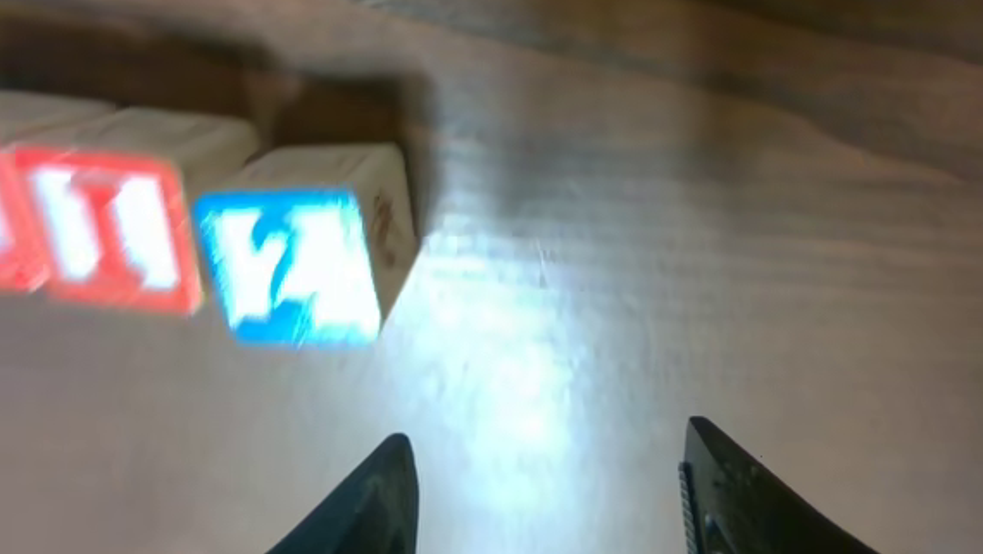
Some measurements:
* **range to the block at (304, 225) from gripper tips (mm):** 58
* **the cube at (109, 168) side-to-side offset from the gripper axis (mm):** left: 72
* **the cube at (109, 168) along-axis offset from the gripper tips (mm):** 20
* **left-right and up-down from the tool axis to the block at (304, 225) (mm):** left: 40, then up: 38
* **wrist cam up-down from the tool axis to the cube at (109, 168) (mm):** up: 47
